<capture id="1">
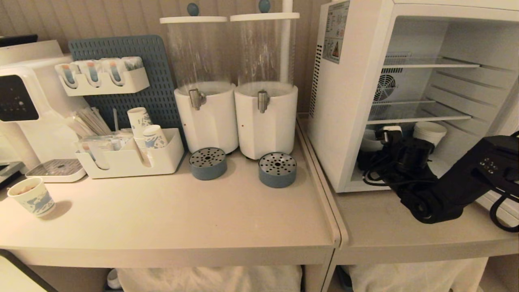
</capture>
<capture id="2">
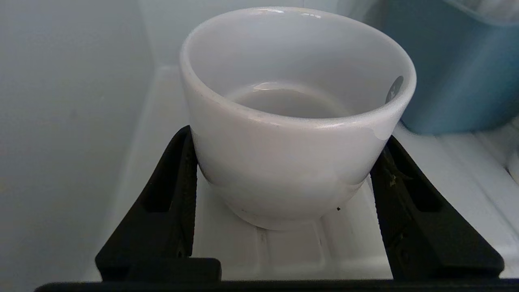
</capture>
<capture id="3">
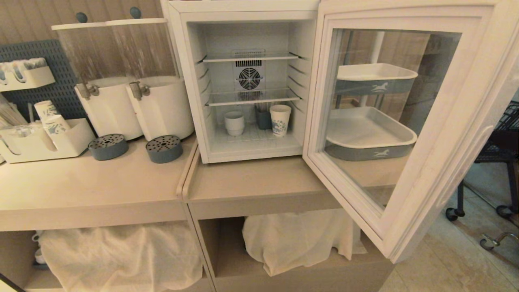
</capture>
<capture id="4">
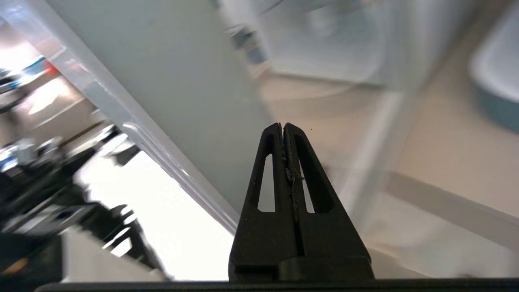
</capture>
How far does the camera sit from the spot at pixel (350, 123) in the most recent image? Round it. 51 centimeters
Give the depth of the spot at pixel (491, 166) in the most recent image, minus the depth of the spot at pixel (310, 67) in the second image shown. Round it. 21 centimeters
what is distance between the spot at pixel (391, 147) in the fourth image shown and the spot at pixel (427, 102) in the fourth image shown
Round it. 12 centimeters
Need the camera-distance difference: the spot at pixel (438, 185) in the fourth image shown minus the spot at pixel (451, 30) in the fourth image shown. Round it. -14 centimeters
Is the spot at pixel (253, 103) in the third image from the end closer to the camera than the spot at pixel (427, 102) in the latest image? Yep
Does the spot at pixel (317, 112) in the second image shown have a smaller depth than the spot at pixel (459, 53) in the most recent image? Yep
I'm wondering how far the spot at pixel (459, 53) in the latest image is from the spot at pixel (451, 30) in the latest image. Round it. 5 centimeters
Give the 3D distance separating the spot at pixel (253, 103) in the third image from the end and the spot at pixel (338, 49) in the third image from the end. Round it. 5 centimeters
